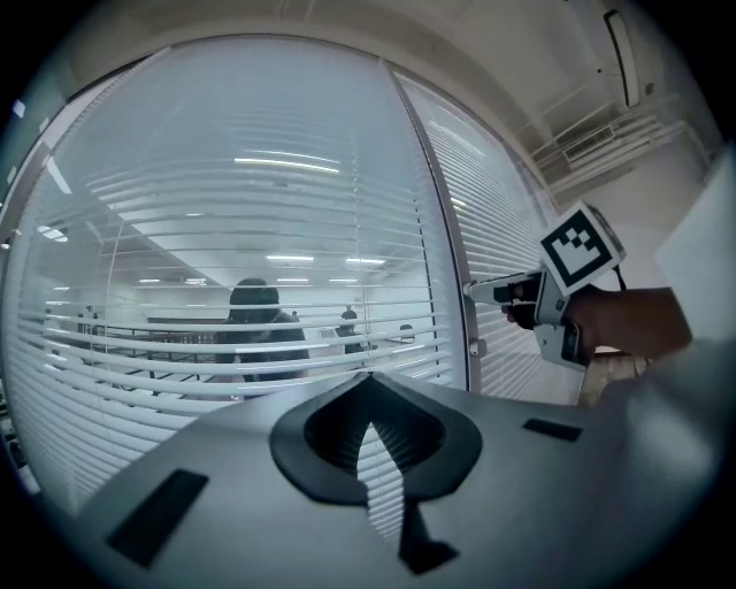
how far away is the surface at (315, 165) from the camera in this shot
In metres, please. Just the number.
0.218
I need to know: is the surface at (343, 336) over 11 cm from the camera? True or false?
true
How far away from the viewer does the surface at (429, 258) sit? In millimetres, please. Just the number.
275
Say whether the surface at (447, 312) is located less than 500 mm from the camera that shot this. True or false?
true
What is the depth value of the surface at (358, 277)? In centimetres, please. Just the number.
22.2
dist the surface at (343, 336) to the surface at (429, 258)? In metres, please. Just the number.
0.185
